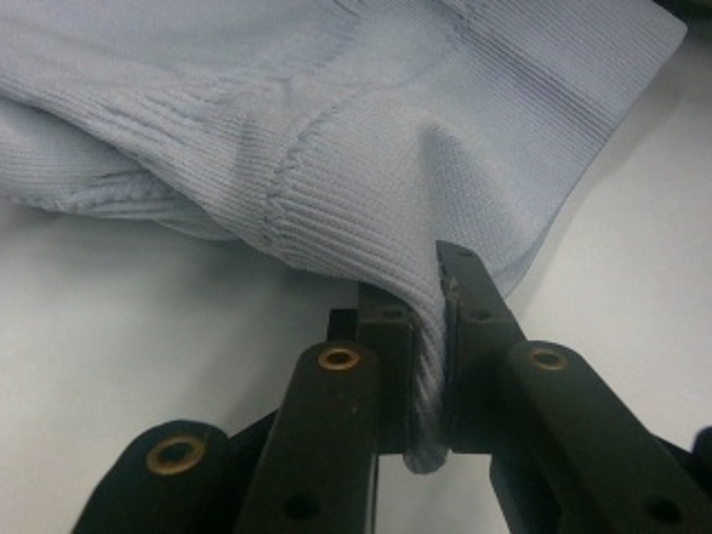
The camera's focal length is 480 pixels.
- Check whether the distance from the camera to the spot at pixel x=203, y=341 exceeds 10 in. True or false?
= False
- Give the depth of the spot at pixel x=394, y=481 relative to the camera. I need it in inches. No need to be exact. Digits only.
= 5
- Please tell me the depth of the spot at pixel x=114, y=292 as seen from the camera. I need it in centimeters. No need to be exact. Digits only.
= 13
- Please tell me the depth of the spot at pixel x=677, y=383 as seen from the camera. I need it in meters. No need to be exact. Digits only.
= 0.13
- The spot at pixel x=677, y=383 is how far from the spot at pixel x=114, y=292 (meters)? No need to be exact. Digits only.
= 0.16
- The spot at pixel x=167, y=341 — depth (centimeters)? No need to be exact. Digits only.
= 13
